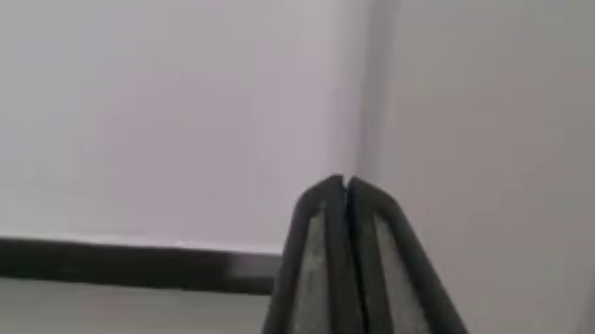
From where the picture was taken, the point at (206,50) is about 31.5 inches away.
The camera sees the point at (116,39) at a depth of 31.5 inches.
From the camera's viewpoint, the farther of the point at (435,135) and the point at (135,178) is the point at (135,178).
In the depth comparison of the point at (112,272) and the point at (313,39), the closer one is the point at (313,39).
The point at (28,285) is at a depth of 36.8 inches.
